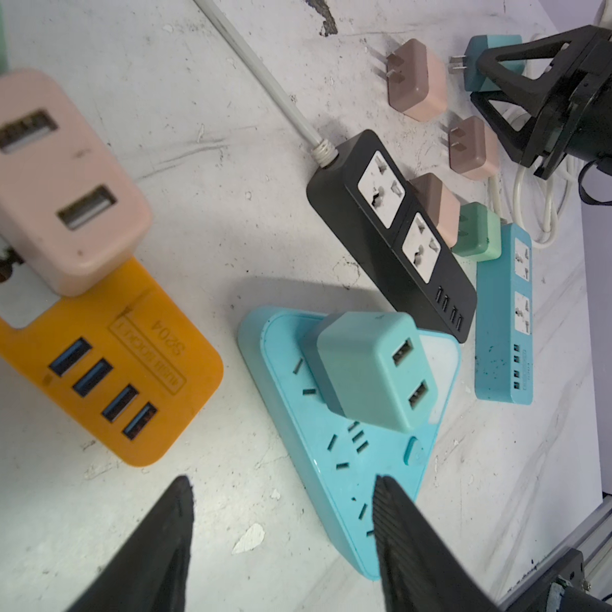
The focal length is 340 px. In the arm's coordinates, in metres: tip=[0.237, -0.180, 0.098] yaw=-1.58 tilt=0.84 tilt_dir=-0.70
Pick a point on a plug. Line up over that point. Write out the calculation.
Plug: at (363, 349)
Where the gripper would land: (182, 441)
Offset right in the picture ≈ 0.039 m
Offset up in the picture ≈ 0.039 m
Picture right, in the arm's axes = (cos(yaw), sin(yaw)) = (cos(-1.58), sin(-1.58)) = (-0.009, -1.000)
Picture up, in the arm's axes = (-sin(yaw), cos(yaw)) = (1.000, -0.009)
Move = offset right × picture right + offset up × picture up = 0.039 × (-0.009, -1.000) + 0.039 × (1.000, -0.009) = (0.039, -0.039) m
Target = tip + move = (0.237, -0.180) + (0.039, -0.039) = (0.276, -0.219) m
Distance to move = √(0.039² + (-0.039)²) = 0.055 m
Lined up before the move (within 0.02 m)? 0.055 ≥ 0.02, so no
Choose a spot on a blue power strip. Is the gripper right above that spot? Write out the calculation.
Blue power strip: at (503, 330)
Where the gripper would land: (182, 441)
Offset right in the picture ≈ 0.283 m
Offset up in the picture ≈ 0.058 m
Picture right, in the arm's axes = (cos(yaw), sin(yaw)) = (cos(-1.58), sin(-1.58)) = (-0.009, -1.000)
Picture up, in the arm's axes = (-sin(yaw), cos(yaw)) = (1.000, -0.009)
Move = offset right × picture right + offset up × picture up = 0.283 × (-0.009, -1.000) + 0.058 × (1.000, -0.009) = (0.055, -0.284) m
Target = tip + move = (0.237, -0.180) + (0.055, -0.284) = (0.292, -0.464) m
Distance to move = √(0.055² + (-0.284)²) = 0.289 m
Lined up (within 0.02 m)? 0.289 ≥ 0.02, so no
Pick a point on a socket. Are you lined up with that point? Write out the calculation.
Socket: at (414, 283)
Where the gripper would land: (182, 441)
Offset right in the picture ≈ 0.140 m
Offset up in the picture ≈ 0.081 m
Picture right, in the arm's axes = (cos(yaw), sin(yaw)) = (cos(-1.58), sin(-1.58)) = (-0.009, -1.000)
Picture up, in the arm's axes = (-sin(yaw), cos(yaw)) = (1.000, -0.009)
Move = offset right × picture right + offset up × picture up = 0.140 × (-0.009, -1.000) + 0.081 × (1.000, -0.009) = (0.080, -0.141) m
Target = tip + move = (0.237, -0.180) + (0.080, -0.141) = (0.317, -0.321) m
Distance to move = √(0.080² + (-0.141)²) = 0.162 m
Lined up (within 0.02 m)? 0.162 ≥ 0.02, so no
